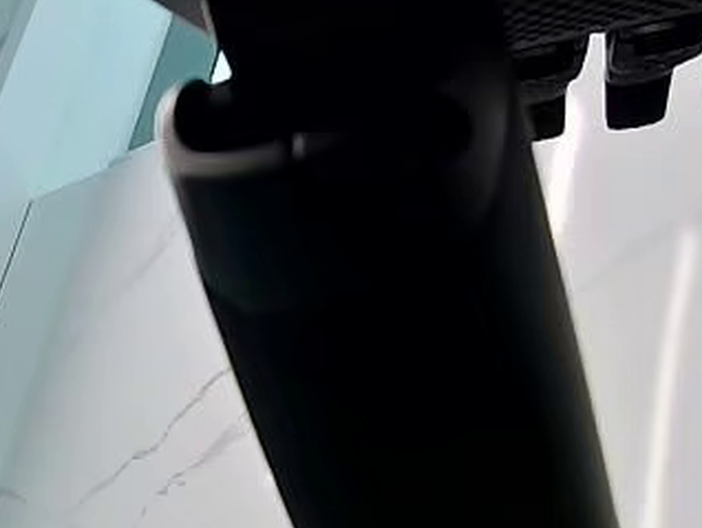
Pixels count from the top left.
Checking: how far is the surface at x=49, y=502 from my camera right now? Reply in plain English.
It's 92.8 centimeters away.
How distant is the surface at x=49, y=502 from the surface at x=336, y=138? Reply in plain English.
That's roughly 104.5 centimeters.
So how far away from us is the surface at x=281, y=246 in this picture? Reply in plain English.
Somewhere near 4.8 centimeters.
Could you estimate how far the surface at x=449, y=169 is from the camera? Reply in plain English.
Estimated at 4.6 centimeters.
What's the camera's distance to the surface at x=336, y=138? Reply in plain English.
Close to 4.6 centimeters.
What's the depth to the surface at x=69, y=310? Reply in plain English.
116.3 centimeters.
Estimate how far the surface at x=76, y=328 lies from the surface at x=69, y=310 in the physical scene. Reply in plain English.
It's about 5.0 centimeters.
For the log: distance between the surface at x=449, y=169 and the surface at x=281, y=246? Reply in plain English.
I get 1.3 centimeters.
